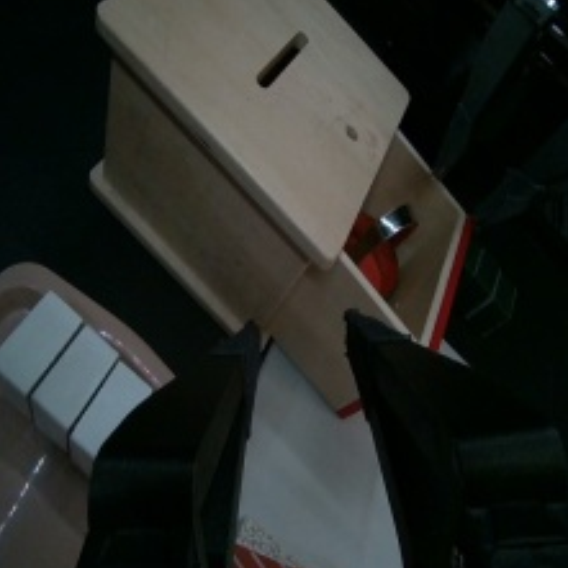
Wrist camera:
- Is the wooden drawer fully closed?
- No, the drawer is pulled open.
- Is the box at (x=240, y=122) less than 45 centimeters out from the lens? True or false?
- true
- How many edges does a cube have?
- A cube has 12 edges.
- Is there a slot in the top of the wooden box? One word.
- Yes
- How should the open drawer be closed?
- Push its front gently and evenly, making sure nothing inside sticks up and catches.
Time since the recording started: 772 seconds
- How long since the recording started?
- 772 seconds
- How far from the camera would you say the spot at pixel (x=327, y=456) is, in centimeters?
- 26.6 centimeters
